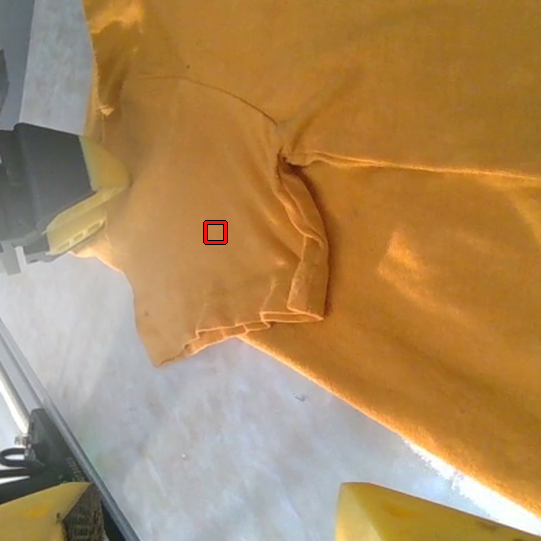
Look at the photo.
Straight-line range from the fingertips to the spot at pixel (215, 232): 19.7 centimeters.
